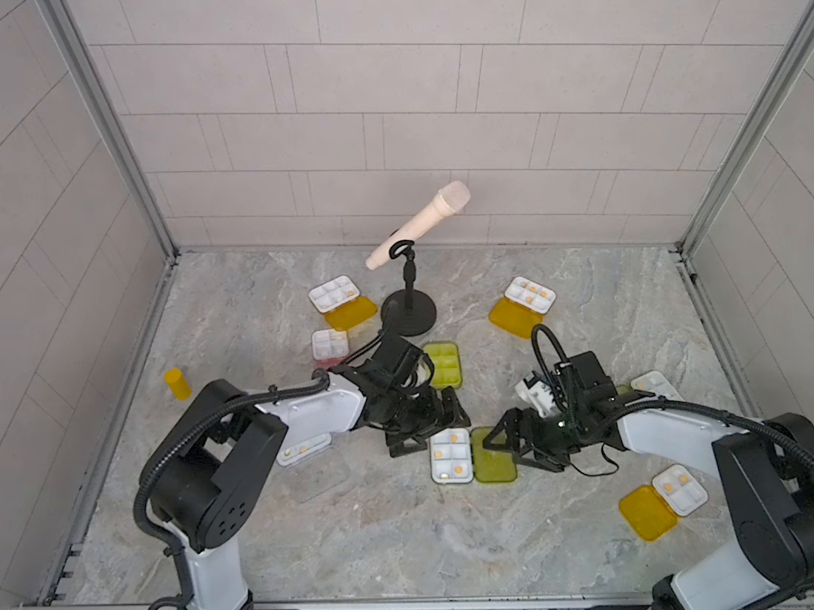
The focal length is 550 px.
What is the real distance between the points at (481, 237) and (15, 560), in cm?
99.6
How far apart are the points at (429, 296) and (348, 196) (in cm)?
27.7
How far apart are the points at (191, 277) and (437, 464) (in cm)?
65.1
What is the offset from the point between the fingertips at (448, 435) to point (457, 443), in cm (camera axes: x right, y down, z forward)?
1.7, 2.1, 2.9
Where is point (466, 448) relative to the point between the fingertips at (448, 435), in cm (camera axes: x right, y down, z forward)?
3.2, 2.7, 1.6
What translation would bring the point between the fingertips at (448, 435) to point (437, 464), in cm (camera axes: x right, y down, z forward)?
-1.8, 4.8, 0.2
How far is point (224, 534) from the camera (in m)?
0.50
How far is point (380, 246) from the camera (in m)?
0.96
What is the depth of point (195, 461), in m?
0.50
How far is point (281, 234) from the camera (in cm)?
124.2
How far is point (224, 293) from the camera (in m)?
1.14
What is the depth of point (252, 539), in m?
0.83
